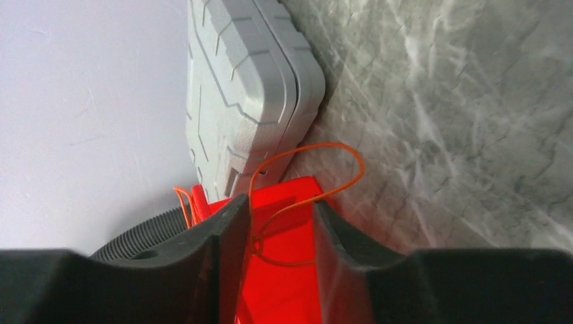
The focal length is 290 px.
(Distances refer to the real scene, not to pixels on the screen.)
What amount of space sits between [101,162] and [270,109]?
12.29 inches

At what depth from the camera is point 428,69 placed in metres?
0.11

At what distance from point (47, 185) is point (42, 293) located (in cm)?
41.2

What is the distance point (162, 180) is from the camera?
16.76 inches

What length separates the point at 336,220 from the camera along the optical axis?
4.03 inches

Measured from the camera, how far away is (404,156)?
5.01 inches

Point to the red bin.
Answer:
(277, 283)

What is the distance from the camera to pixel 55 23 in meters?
0.24

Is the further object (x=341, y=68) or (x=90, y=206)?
(x=90, y=206)

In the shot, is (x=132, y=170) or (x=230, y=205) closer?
(x=230, y=205)

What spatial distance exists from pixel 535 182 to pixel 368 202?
0.255 ft

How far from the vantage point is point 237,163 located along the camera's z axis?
18.7cm

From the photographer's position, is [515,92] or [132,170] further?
[132,170]

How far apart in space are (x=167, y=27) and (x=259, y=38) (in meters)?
0.18

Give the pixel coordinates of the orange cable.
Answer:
(331, 144)

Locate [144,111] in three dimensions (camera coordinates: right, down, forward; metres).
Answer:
(-0.170, -0.057, 0.338)

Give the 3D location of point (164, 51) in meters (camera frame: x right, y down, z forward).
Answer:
(-0.131, -0.112, 0.299)

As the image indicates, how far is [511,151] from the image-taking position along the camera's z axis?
9.1 cm

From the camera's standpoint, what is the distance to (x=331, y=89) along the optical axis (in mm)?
161
